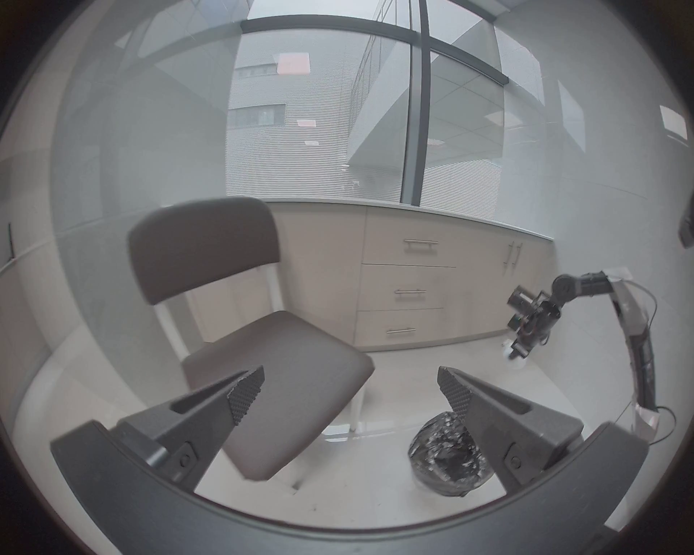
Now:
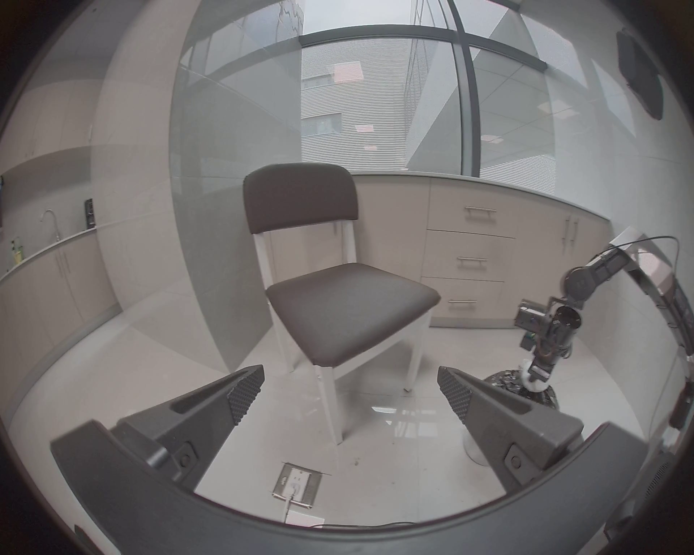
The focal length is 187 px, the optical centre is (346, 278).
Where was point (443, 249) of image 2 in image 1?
[380, 283]
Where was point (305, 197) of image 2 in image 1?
[211, 250]
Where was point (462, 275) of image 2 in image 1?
[400, 305]
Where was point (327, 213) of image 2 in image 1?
[241, 263]
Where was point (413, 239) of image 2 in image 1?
[347, 274]
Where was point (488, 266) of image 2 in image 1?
[427, 295]
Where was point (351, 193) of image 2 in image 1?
[272, 233]
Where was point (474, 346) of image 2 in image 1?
[415, 369]
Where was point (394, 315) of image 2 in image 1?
[323, 410]
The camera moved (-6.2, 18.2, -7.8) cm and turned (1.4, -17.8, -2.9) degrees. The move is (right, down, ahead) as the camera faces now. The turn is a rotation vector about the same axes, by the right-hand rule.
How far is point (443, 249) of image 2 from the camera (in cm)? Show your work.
Match in image 1: (380, 283)
Lens distortion: too large to triangulate
Estimated depth ≈ 77.9 cm
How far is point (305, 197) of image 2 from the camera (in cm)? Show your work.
Match in image 1: (211, 250)
Lens distortion: too large to triangulate
Estimated depth ≈ 54.5 cm
